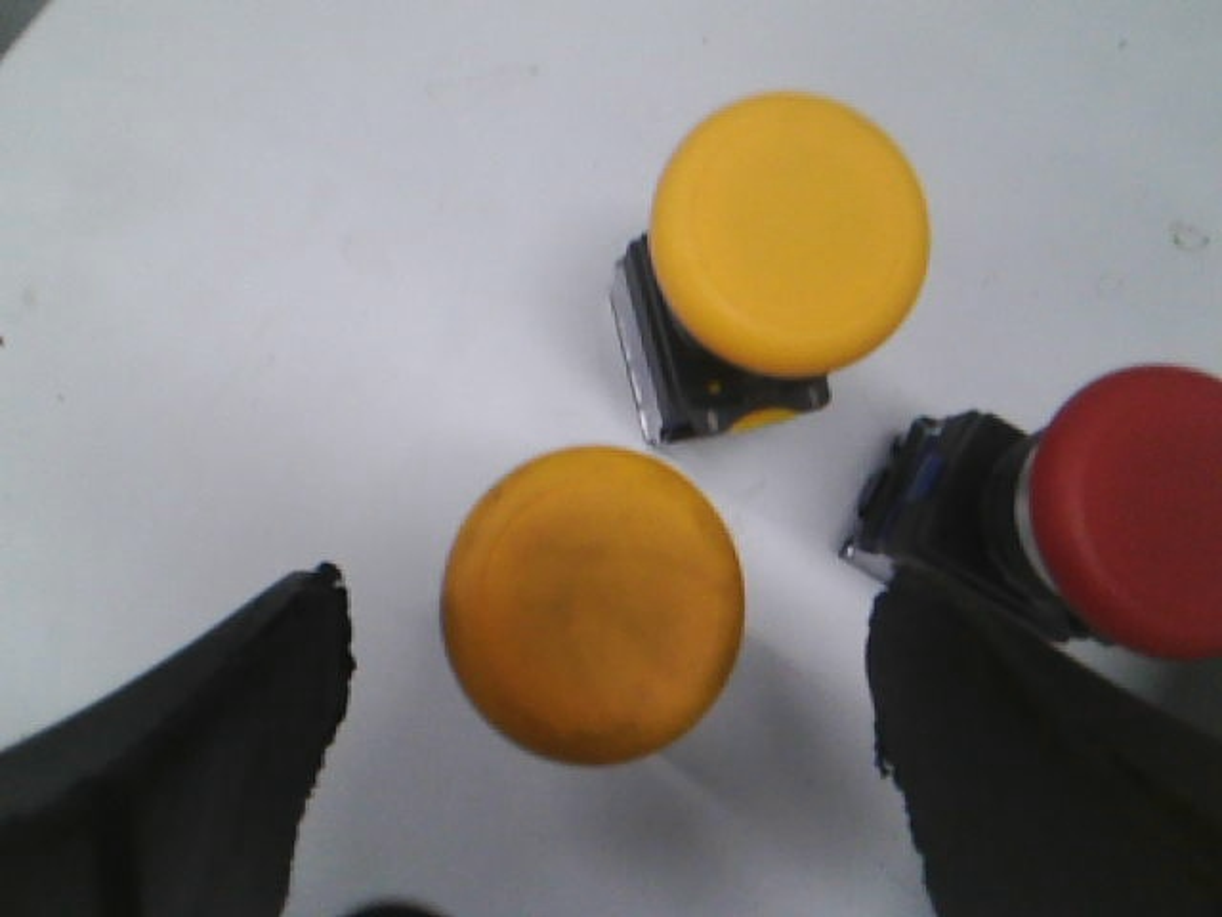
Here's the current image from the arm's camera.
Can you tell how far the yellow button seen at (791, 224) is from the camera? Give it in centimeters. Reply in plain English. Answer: The yellow button seen at (791, 224) appears at a camera distance of 12.6 cm.
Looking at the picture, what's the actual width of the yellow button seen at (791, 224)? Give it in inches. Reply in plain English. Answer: A grasp on the yellow button seen at (791, 224) requires a jaw opening of about 1.5 in.
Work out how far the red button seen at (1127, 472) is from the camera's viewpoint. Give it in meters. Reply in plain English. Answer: Looking through the camera, the red button seen at (1127, 472) is about 0.124 m away.
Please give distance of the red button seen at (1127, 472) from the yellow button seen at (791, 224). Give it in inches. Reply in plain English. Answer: Measured point to point, the red button seen at (1127, 472) and the yellow button seen at (791, 224) are 2.2 in apart.
